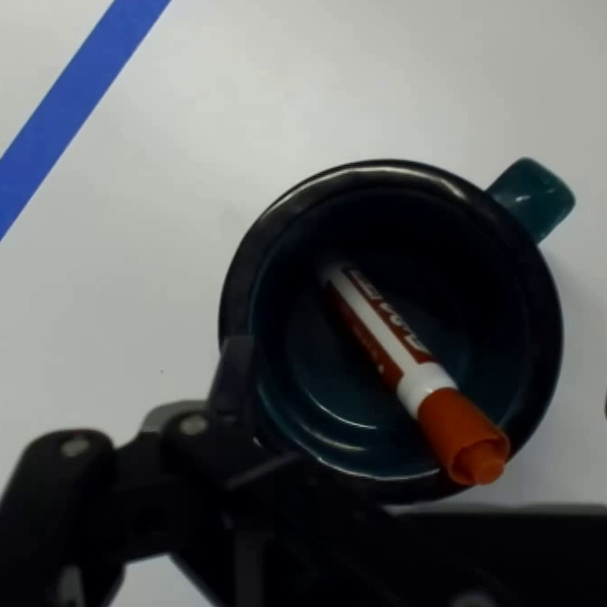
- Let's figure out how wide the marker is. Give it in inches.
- 0.7 in
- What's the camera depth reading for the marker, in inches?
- 6.9 in
